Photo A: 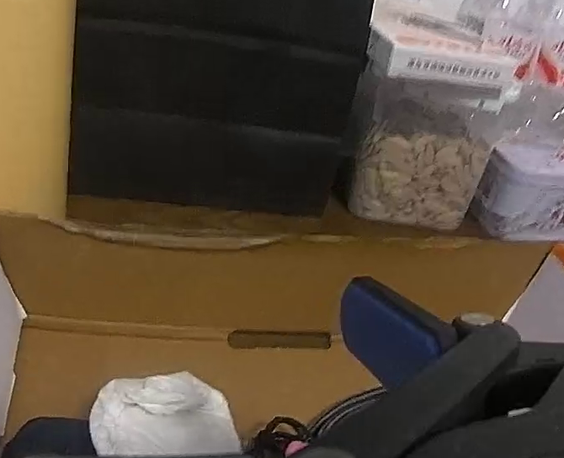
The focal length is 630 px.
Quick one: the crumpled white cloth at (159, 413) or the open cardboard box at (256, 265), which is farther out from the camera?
The open cardboard box.
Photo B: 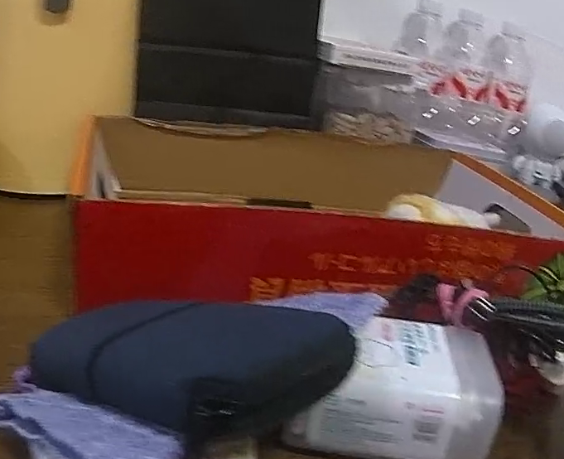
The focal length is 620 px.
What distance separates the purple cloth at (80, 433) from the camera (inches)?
The purple cloth at (80, 433) sits about 6.7 inches away.
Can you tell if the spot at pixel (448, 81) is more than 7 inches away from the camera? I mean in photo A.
yep
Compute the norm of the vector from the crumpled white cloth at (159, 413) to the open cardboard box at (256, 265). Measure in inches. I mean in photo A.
Estimated: 4.1 inches.
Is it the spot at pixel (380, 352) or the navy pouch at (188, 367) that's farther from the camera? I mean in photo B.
The spot at pixel (380, 352).
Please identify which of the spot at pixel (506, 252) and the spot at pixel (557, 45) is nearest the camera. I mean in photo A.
Should be the spot at pixel (506, 252).
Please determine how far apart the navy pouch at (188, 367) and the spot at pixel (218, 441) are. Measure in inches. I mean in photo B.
They're about 0.9 inches apart.
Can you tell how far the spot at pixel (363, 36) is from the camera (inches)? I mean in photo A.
Maybe 16.0 inches.
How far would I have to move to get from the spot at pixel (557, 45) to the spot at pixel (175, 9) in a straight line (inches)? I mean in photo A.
I get 13.7 inches.
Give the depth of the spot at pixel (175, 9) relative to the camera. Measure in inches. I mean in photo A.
15.3 inches, roughly.
